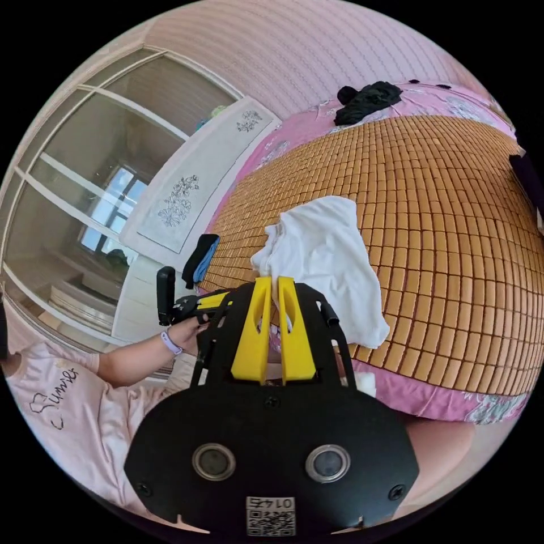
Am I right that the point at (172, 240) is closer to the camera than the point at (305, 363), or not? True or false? false
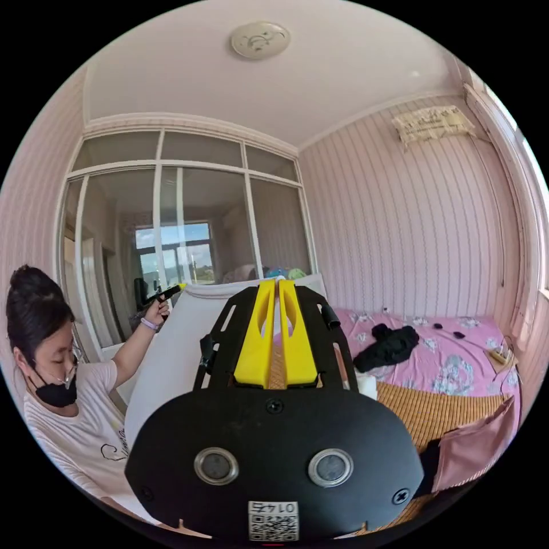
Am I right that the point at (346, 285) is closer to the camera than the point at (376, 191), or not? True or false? false
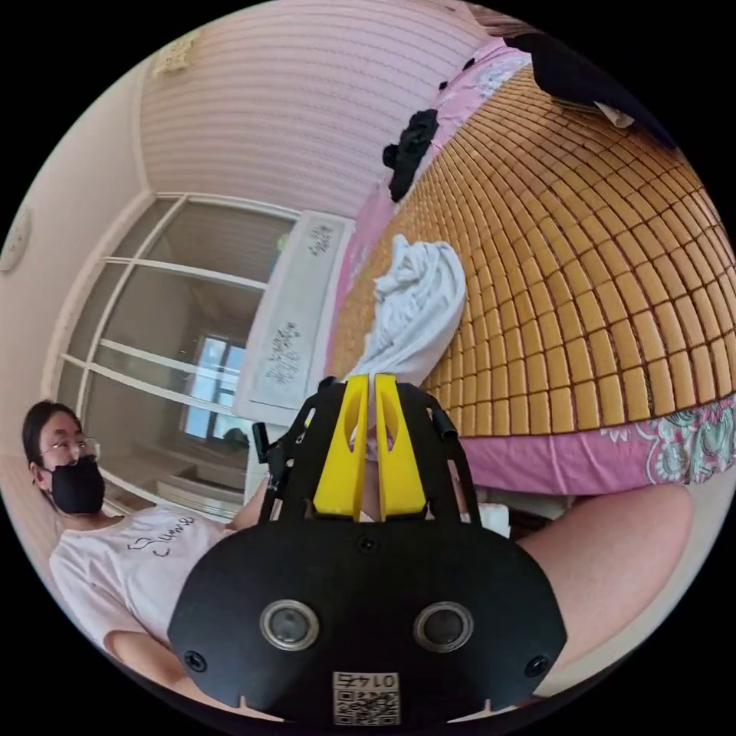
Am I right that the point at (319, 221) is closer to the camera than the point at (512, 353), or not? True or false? false
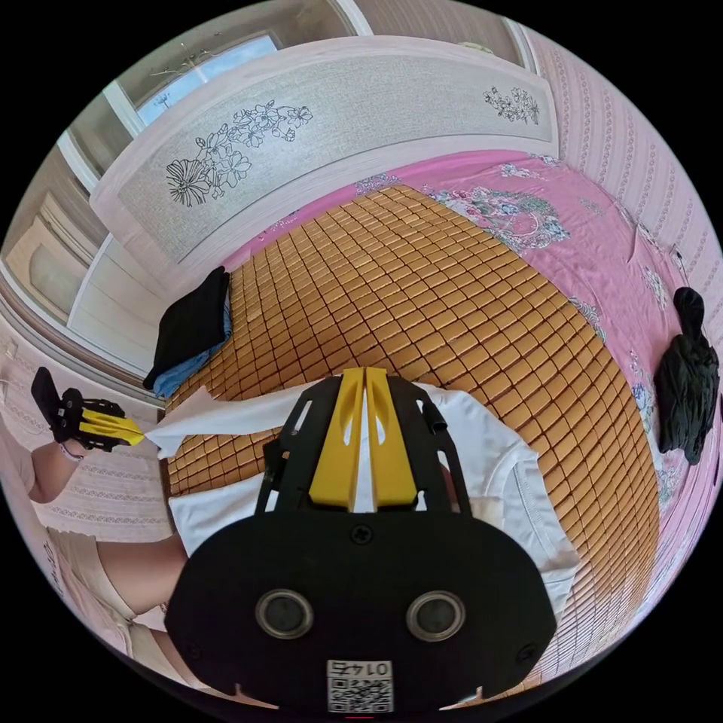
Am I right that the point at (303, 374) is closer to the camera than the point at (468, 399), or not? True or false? false
